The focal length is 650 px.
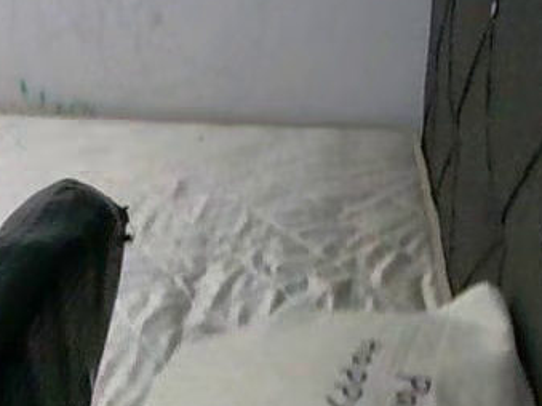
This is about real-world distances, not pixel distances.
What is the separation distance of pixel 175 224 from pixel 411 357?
0.55 meters

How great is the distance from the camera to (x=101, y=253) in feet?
0.29

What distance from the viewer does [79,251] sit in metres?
0.08

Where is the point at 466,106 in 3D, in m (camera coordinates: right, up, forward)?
(0.236, 0.117, 0.780)

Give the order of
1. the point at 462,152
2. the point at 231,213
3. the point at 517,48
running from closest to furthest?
the point at 517,48, the point at 462,152, the point at 231,213

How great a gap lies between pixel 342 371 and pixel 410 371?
0.05m

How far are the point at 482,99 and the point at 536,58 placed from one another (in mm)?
192

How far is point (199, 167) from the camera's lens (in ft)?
3.71

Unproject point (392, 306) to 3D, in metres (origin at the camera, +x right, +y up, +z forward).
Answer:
(0.145, -0.123, 0.779)

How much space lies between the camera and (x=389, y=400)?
435 millimetres

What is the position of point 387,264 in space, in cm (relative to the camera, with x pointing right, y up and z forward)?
(15.4, -8.0, 85.6)

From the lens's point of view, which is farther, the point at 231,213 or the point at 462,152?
the point at 231,213

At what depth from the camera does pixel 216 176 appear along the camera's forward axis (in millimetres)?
1092

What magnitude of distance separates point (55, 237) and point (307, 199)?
3.081ft

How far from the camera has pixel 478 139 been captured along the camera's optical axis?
69.6cm

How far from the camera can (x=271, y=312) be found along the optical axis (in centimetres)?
77.6

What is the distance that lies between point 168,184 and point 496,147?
594mm

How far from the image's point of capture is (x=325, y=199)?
39.85 inches

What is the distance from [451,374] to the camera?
45.1 centimetres

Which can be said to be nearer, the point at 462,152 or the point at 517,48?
the point at 517,48

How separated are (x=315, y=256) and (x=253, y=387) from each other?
1.437ft

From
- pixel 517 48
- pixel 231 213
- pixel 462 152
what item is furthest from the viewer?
pixel 231 213

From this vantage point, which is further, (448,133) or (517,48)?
(448,133)
